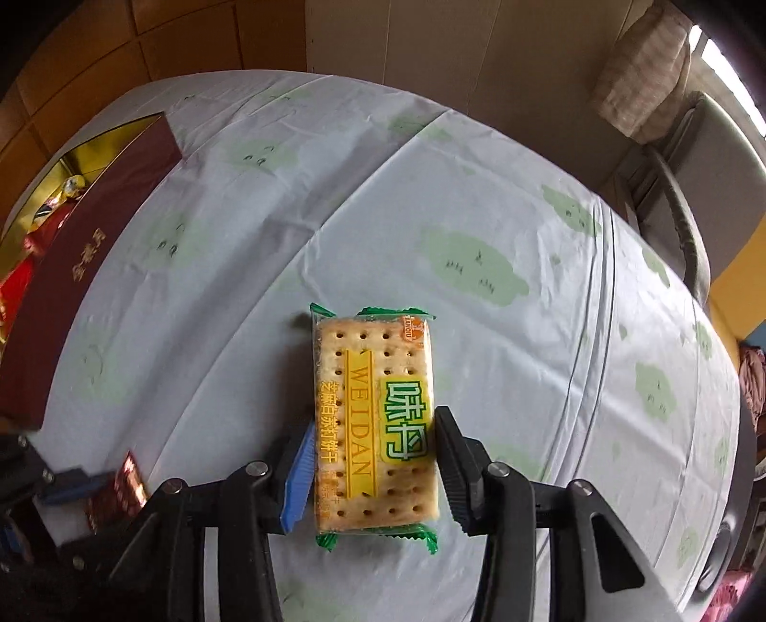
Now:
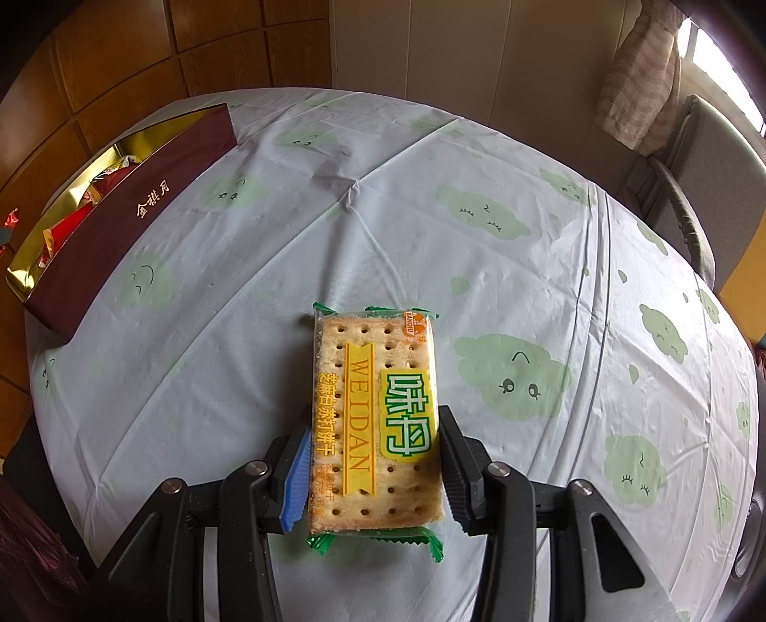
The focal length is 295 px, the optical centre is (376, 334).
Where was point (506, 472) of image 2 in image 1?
on the gripper
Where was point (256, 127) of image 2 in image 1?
[205, 133]
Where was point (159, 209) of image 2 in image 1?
[97, 263]
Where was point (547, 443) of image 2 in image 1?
hidden
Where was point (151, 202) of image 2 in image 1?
[87, 259]
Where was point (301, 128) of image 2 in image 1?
[256, 135]
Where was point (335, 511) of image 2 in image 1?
moved
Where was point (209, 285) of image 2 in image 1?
[160, 387]
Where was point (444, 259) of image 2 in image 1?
hidden
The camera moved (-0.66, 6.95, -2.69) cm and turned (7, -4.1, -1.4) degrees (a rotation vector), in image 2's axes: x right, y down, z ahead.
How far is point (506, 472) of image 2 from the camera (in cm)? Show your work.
Same point in image 1: it moves with the camera, so can't triangulate
Depth by eye ≈ 7.3 cm
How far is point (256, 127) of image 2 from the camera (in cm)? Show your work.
Same point in image 1: (205, 133)
Lens distortion: too large to triangulate
Depth by eye ≈ 26.6 cm
